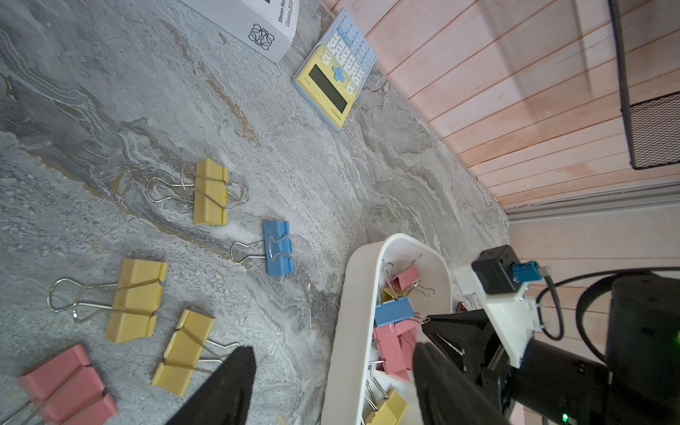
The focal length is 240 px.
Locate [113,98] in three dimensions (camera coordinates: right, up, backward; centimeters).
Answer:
(-16.5, 8.4, -17.9)

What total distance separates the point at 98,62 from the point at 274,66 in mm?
152

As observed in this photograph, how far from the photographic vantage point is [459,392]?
0.215ft

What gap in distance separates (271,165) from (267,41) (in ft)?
0.391

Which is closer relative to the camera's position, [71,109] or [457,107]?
[71,109]

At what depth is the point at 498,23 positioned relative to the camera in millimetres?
344

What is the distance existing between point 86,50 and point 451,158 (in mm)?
561

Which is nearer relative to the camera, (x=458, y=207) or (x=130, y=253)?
(x=130, y=253)

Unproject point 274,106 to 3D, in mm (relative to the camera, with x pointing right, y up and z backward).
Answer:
(-66, 115, -264)

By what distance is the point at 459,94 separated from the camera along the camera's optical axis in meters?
0.449

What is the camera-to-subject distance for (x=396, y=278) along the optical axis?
333 millimetres

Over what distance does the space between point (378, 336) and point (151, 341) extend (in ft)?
0.769

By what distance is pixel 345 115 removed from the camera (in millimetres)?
312

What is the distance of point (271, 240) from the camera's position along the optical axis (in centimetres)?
22.5

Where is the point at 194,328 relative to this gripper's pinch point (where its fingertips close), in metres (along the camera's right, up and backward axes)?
(-0.107, -0.029, -0.088)

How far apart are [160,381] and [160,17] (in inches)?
10.85

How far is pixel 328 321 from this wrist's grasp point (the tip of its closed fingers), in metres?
0.191

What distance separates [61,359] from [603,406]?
14.15 inches

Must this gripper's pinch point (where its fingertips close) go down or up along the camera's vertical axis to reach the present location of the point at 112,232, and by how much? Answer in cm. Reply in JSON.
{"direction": "up", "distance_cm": 4.1}

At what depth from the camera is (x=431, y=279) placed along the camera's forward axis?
34.5 cm

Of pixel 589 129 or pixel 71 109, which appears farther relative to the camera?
pixel 589 129

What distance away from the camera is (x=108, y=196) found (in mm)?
171

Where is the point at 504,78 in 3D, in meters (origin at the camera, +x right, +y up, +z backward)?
(0.293, 0.224, -0.408)

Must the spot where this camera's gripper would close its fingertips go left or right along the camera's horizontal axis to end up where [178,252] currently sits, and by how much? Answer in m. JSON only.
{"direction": "left", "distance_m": 0.126}

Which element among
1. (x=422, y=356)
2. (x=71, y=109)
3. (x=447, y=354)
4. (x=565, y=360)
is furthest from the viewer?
(x=447, y=354)

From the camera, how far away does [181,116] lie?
0.206 meters

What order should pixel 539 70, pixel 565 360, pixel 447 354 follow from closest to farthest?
pixel 565 360 → pixel 447 354 → pixel 539 70
